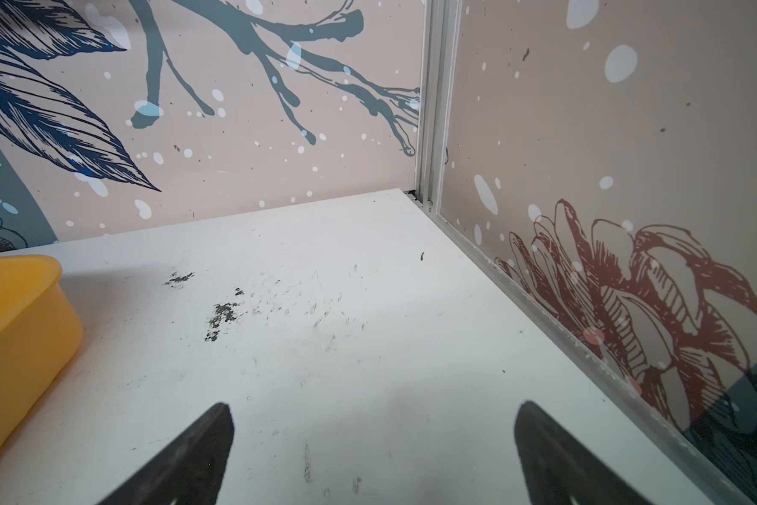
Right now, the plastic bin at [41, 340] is 10 in from the gripper tips.
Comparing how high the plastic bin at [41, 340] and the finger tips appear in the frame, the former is higher.
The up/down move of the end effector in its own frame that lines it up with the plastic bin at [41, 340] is 2 in down.
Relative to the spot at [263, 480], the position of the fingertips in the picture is higher.
